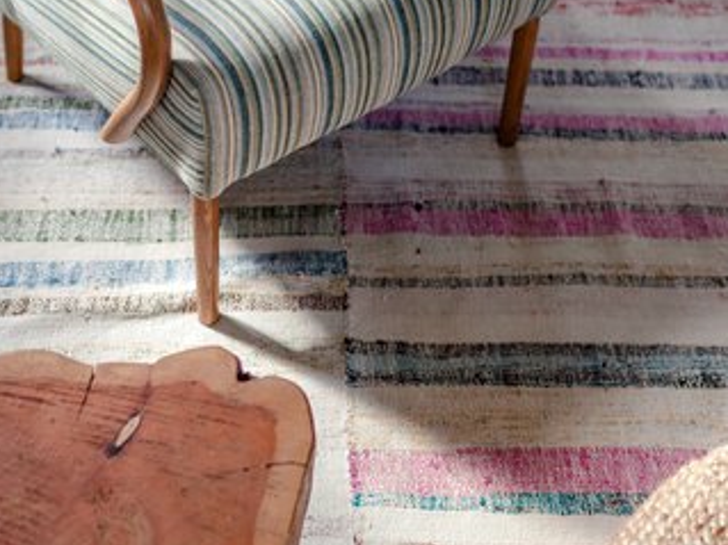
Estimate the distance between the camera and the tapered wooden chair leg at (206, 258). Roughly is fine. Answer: 2.3 metres
